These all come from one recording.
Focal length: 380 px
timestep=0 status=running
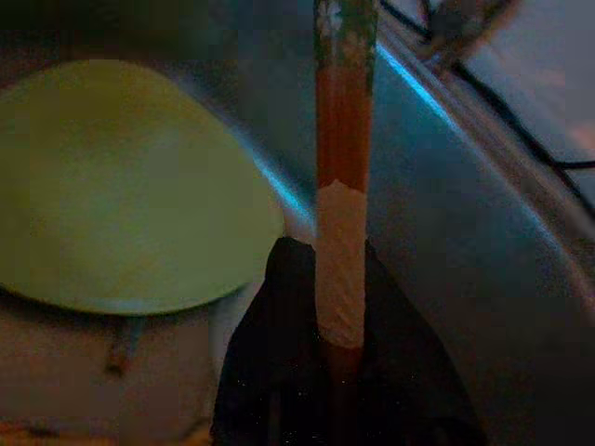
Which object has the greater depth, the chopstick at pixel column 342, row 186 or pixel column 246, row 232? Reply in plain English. Pixel column 246, row 232, it's more distant.
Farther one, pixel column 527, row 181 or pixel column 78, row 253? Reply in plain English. Farther: pixel column 527, row 181
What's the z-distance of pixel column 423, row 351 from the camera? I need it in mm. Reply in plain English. That's 61mm.
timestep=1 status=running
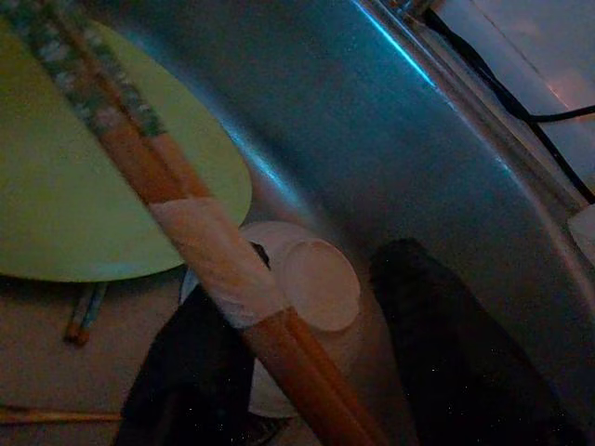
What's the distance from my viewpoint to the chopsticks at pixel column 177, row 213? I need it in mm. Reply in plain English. Approximately 65mm.
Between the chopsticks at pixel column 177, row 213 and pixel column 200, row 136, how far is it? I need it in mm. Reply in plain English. About 252mm.
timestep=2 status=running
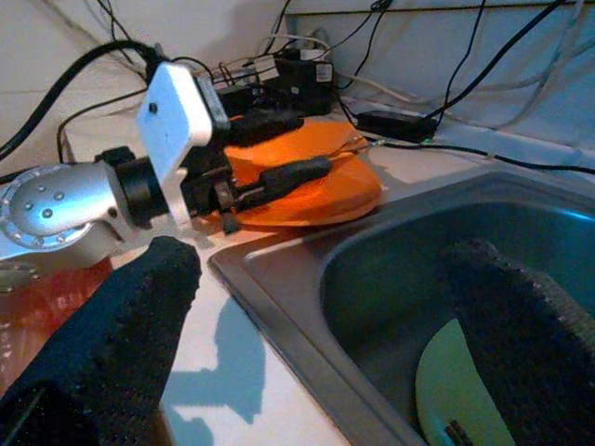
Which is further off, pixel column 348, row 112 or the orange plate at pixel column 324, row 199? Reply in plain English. I'd go with pixel column 348, row 112.
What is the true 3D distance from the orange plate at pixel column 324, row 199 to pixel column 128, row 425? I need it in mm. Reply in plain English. Roughly 347mm.
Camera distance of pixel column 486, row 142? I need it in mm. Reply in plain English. Roughly 552mm.
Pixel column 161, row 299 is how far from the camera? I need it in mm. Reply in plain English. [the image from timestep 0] The camera is 239mm from pixel column 161, row 299.
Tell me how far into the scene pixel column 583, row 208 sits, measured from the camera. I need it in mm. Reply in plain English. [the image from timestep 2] Its depth is about 397mm.
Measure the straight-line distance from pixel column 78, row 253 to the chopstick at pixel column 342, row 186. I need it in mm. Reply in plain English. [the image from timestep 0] The distance is about 219mm.
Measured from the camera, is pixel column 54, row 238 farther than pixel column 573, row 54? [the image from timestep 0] No.
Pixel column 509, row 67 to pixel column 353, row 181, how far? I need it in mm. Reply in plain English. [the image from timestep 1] It comes to 166mm.
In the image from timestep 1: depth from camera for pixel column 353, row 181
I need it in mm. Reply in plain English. About 304mm from the camera.
